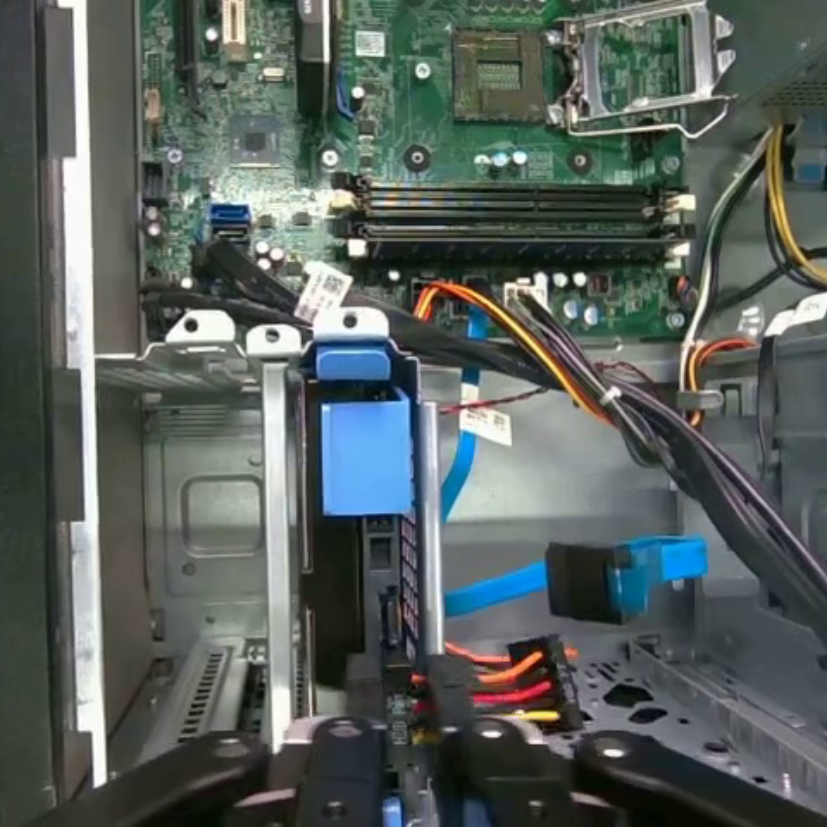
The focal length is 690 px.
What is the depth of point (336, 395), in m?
0.163
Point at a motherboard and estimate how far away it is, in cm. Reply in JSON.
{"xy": [388, 142], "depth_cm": 30.4}
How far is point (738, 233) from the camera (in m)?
0.327
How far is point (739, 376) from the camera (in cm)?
27.6
